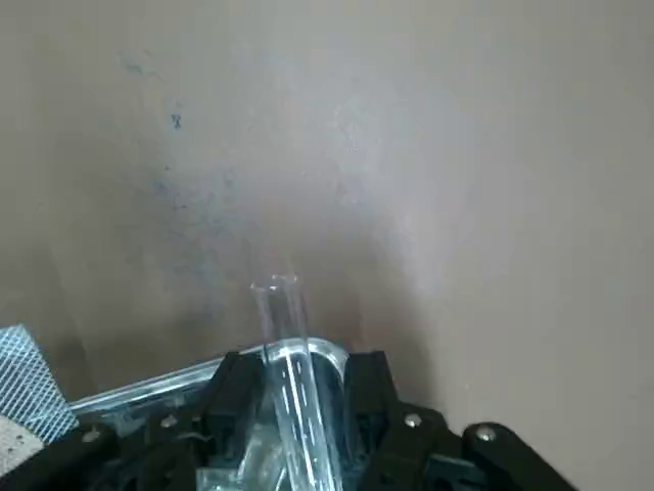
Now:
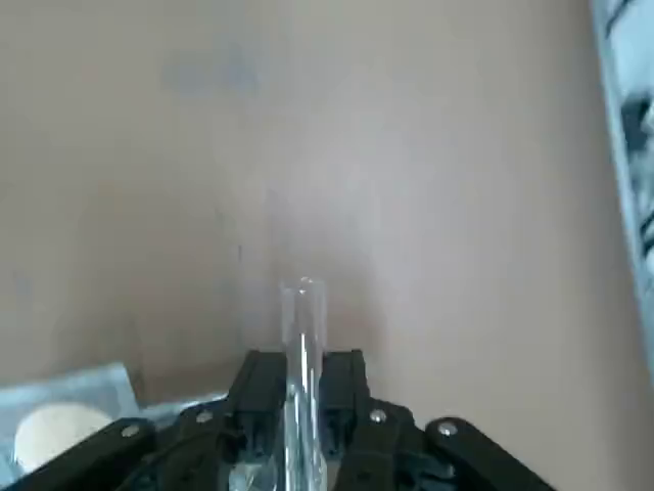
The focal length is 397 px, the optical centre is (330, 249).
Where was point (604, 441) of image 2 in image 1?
out of view
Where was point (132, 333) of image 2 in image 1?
[14, 292]
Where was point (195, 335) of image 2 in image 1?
[121, 276]
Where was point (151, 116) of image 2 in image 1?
out of view
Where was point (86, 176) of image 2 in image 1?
out of view
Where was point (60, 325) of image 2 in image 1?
out of view
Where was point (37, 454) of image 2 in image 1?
out of view
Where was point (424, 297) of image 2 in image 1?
[496, 150]
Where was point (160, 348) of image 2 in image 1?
[67, 307]
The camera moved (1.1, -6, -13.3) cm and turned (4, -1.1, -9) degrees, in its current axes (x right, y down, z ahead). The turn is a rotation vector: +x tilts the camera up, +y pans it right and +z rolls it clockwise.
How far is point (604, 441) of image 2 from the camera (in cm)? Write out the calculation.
Match in image 1: out of view, so can't triangulate
Depth by eye ≈ 31.1 cm
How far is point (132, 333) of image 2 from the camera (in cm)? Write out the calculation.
Match in image 1: (14, 292)
Lens distortion: small
Without the rotation = (14, 292) rotated by (-4, 1.1, 9) degrees = (20, 270)
Disparity in x = 20 - 132 = -112 px
Pixels from centre = 20 - 330 = -310 px
Depth = (focal length × move right - pixels from centre × move ahead) / disparity = (397 × 1.1 - (-310) × (-13.3)) / (-112) = (436.7 - 4123) / (-112) = -3686.3 / (-112) = 32.9 cm
